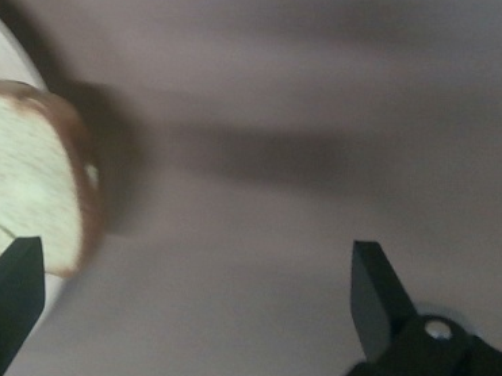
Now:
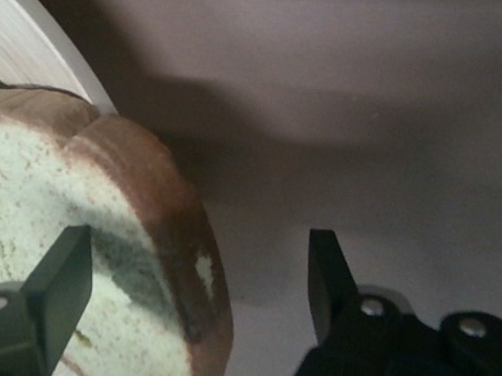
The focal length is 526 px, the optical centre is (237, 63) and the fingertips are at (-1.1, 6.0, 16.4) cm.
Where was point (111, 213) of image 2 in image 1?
[44, 140]
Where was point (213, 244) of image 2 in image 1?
[98, 161]
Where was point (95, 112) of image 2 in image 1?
[38, 91]
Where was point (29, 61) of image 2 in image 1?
out of view
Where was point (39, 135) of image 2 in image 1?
[5, 101]
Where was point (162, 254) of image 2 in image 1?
[70, 161]
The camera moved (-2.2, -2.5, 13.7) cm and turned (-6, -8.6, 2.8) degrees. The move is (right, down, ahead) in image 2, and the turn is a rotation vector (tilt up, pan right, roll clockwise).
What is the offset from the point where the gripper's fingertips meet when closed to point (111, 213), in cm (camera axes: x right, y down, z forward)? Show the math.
Match in image 1: (44, 140)
Lens distortion: small
Corrected for the turn = (44, 140) rotated by (6, 8.6, -2.8) degrees = (133, 89)
Disparity in y = 89 − 213 = -124 px
Pixels from centre = 89 − 63 = 26 px
Depth = (focal length × move down − pixels from centre × move ahead) / disparity = (526 × (-2.5) − 26 × 13.7) / (-124) = (-1315 − 356.2) / (-124) = -1671.2 / (-124) = 13.5 cm
Right of the camera = (x − centre x) × depth / focal length = (111 − 237) × 13.5 / 526 = -3.2 cm
Down from the camera = (y − centre y) × depth / focal length = (213 − 63) × 13.5 / 526 = 3.8 cm
Offset = (right, down, depth) − fingertips = (-3.2, 3.8, 13.5) − (-1.1, 6.0, 16.4) = (-2.1, -2.2, -2.9) cm
Would closing now pinch that exact spot? no
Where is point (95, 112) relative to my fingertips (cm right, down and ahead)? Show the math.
Match in image 1: (38, 91)
Lens distortion: small
Corrected for the turn = (38, 91) rotated by (6, 8.6, -2.8) degrees = (124, 43)
Disparity in y = 43 − 112 = -69 px
Pixels from centre = 43 − 63 = -20 px
Depth = (focal length × move down − pixels from centre × move ahead) / disparity = (526 × (-2.5) − (-20) × 13.7) / (-69) = (-1315 − (-274)) / (-69) = -1041 / (-69) = 15.1 cm
Right of the camera = (x − centre x) × depth / focal length = (95 − 237) × 15.1 / 526 = -4.1 cm
Down from the camera = (y − centre y) × depth / focal length = (112 − 63) × 15.1 / 526 = 1.4 cm
Offset = (right, down, depth) − fingertips = (-4.1, 1.4, 15.1) − (-1.1, 6.0, 16.4) = (-3.0, -4.6, -1.3) cm
Would closing now pinch that exact spot? no
